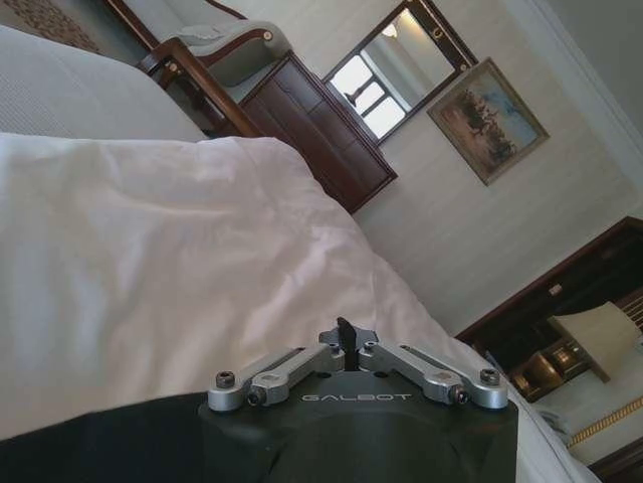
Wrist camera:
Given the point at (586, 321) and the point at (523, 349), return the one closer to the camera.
The point at (586, 321)
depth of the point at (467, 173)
Around 10.6 ft
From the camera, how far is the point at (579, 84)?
Around 9.8 ft
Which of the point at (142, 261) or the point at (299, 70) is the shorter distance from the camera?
The point at (142, 261)
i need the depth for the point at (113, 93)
Around 3.2 ft
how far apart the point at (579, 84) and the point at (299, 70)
Around 7.0 ft
